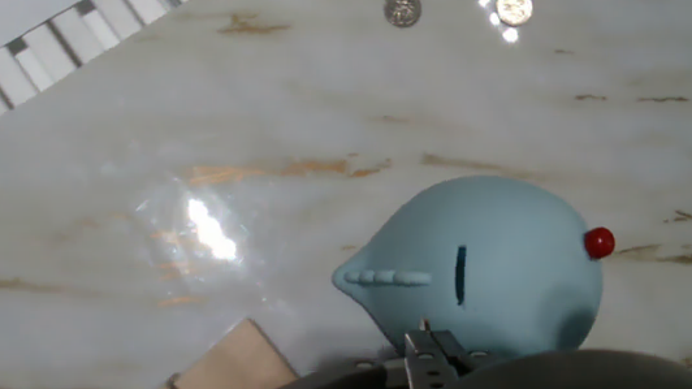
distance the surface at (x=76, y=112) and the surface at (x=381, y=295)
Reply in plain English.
Roughly 8.4 inches in a straight line.

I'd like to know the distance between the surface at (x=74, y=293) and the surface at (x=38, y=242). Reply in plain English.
Around 1.4 inches.

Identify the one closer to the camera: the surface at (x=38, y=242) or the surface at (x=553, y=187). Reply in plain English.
It's the surface at (x=38, y=242).

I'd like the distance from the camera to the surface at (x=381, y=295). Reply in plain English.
That's 12.3 inches.

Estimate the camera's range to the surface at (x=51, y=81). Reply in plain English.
Roughly 13.9 inches.

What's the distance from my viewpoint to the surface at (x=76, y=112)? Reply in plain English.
Roughly 13.8 inches from the viewpoint.

